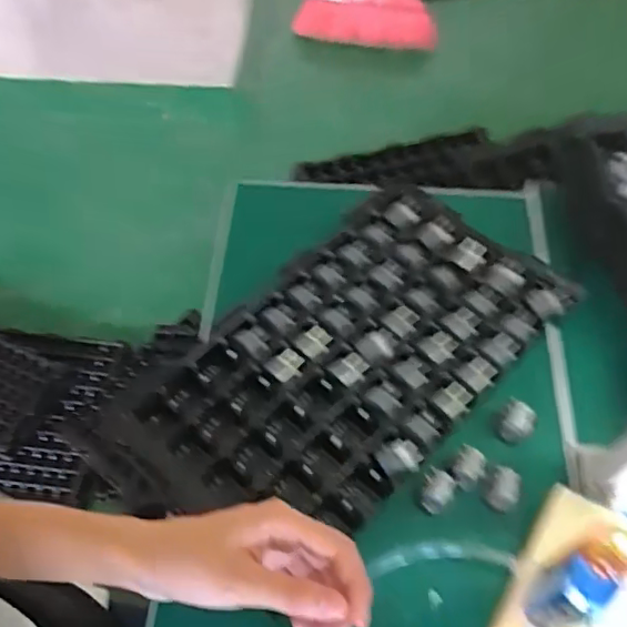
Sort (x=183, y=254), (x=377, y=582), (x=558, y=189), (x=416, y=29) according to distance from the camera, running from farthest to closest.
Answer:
(x=416, y=29)
(x=183, y=254)
(x=558, y=189)
(x=377, y=582)

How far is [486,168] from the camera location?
0.890 metres

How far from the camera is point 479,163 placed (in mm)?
892

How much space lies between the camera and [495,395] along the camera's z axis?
50.3 centimetres

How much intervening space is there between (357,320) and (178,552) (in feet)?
0.893

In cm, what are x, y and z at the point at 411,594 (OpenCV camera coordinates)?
(6.6, 19.0, 42.0)

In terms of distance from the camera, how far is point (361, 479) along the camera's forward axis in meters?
0.453

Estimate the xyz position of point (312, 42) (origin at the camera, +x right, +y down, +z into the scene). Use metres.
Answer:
(-0.011, -0.850, 2.136)

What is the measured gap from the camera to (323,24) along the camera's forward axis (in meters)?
2.141

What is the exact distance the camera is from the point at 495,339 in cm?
52.9

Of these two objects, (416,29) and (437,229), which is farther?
(416,29)

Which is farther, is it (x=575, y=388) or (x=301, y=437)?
(x=575, y=388)

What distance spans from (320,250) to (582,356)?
238 millimetres

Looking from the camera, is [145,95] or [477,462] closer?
[477,462]

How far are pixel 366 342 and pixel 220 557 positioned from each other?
0.797ft

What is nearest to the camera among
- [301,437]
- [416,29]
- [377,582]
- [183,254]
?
[377,582]

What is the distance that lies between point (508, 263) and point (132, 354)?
3.348 ft

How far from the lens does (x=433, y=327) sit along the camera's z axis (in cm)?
53.6

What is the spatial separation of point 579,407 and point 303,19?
1885mm

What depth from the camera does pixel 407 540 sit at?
0.439m

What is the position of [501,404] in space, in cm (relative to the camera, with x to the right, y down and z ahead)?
(14.3, 7.2, 50.0)

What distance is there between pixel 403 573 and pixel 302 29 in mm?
2042

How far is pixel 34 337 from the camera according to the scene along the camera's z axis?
4.574 feet
